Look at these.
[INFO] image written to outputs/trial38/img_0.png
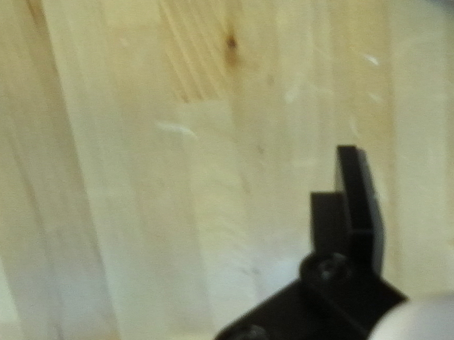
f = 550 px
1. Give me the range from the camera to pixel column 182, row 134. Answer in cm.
30.3 cm, roughly.
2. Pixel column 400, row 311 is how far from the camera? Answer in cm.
9.1 cm or so.
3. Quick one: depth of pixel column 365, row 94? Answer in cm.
Pixel column 365, row 94 sits about 28.6 cm away.
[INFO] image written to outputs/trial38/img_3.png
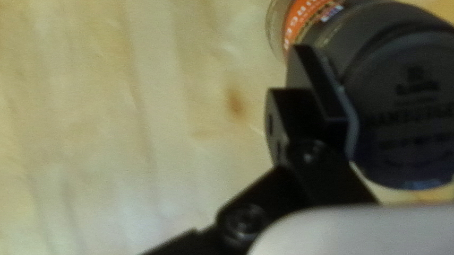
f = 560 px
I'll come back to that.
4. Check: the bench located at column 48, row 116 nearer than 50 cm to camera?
yes
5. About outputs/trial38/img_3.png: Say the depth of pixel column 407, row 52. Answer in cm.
Approximately 13.9 cm.
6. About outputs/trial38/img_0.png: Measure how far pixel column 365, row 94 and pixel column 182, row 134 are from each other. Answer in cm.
Somewhere around 10.0 cm.
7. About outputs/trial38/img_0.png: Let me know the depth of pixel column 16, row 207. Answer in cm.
Depth: 32.7 cm.
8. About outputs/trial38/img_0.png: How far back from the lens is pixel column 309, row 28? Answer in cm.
The camera is 27.8 cm from pixel column 309, row 28.
